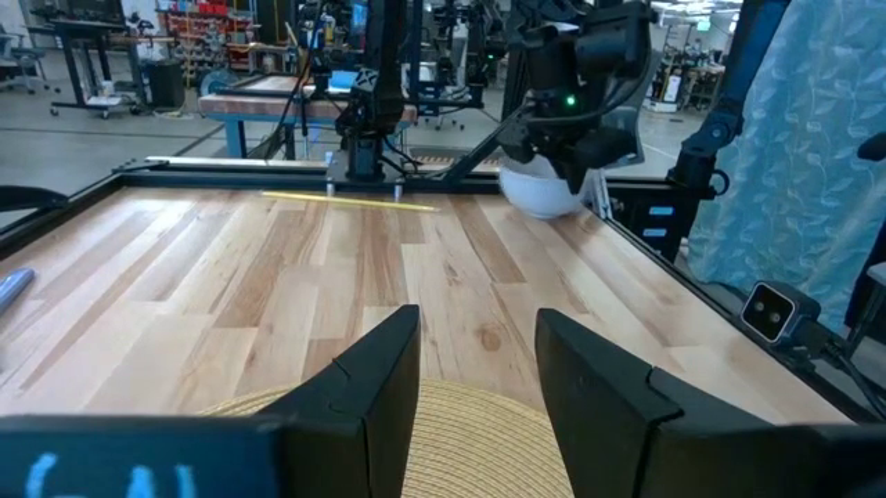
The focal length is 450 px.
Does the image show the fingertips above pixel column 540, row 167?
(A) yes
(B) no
(B) no
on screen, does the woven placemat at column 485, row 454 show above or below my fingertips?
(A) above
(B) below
(B) below
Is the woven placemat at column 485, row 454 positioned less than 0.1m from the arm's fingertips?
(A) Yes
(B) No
(B) No
